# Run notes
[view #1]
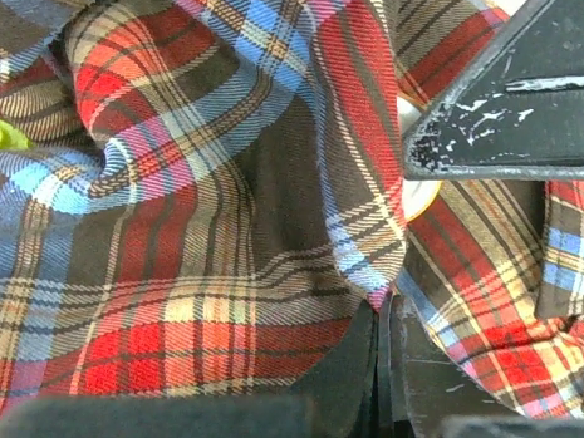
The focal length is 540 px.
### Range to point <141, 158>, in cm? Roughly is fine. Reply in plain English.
Measured from the camera, point <141, 158> is 15 centimetres away.

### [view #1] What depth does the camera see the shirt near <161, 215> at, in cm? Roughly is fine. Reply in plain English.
Looking through the camera, the shirt near <161, 215> is about 16 centimetres away.

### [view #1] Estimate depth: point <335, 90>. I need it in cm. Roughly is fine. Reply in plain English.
Point <335, 90> appears at a camera distance of 13 centimetres.

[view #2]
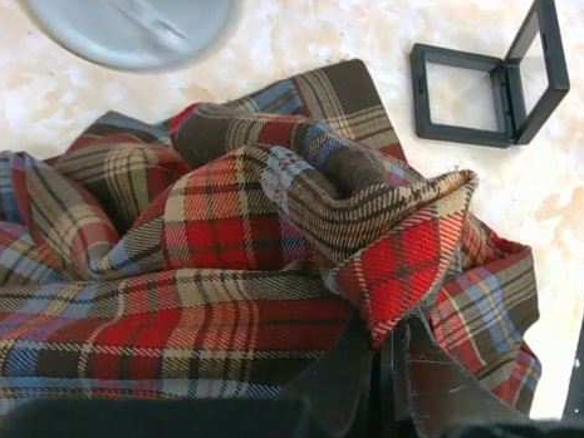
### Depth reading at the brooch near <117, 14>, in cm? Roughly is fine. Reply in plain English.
The depth of the brooch near <117, 14> is 12 centimetres.

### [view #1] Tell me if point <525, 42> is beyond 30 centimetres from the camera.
No

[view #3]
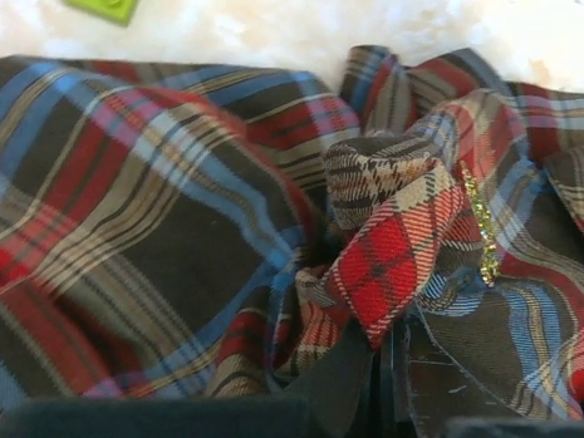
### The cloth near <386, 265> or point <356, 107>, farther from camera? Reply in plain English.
Measured from the camera, the farther of the cloth near <386, 265> and point <356, 107> is point <356, 107>.

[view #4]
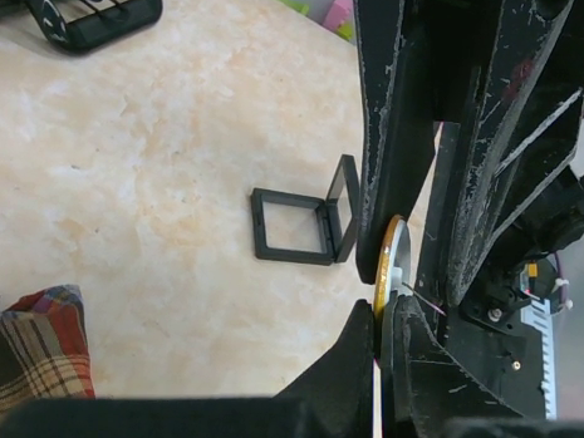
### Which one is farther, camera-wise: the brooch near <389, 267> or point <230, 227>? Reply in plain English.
Of the brooch near <389, 267> and point <230, 227>, the more remote from the camera is point <230, 227>.

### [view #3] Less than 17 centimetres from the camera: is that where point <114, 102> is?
No

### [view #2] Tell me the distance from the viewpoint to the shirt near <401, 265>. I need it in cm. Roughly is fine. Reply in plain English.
The z-distance from the camera to the shirt near <401, 265> is 11 centimetres.

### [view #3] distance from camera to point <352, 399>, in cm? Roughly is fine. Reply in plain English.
The range from the camera to point <352, 399> is 8 centimetres.

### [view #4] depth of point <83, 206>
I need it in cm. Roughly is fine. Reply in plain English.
Looking through the camera, point <83, 206> is about 44 centimetres away.

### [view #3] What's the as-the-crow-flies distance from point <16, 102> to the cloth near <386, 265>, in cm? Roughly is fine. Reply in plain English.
A straight line from point <16, 102> to the cloth near <386, 265> would be 18 centimetres long.

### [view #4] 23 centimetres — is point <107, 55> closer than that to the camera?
No

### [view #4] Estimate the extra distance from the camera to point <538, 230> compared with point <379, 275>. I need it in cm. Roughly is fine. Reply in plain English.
Seen from the camera, point <538, 230> lies further off than point <379, 275> by about 34 centimetres.

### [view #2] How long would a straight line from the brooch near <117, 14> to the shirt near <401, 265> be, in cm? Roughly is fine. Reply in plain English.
Straight-line distance, the brooch near <117, 14> to the shirt near <401, 265>: 8 centimetres.

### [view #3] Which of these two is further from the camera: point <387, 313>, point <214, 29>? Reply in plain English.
Of point <387, 313> and point <214, 29>, the one farther from the camera is point <214, 29>.

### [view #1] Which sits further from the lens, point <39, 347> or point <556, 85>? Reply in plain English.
Ranking point <556, 85> and point <39, 347> by depth, the farther comes out as point <39, 347>.

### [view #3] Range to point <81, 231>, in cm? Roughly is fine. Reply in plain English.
From where the picture was taken, point <81, 231> is about 23 centimetres away.

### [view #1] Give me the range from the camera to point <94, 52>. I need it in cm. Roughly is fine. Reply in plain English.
From where the picture was taken, point <94, 52> is about 15 centimetres away.

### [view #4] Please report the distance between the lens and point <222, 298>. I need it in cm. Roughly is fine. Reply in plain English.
From where the picture was taken, point <222, 298> is about 43 centimetres away.

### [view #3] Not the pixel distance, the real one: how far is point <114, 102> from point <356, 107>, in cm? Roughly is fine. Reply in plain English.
A straight line from point <114, 102> to point <356, 107> would be 12 centimetres long.

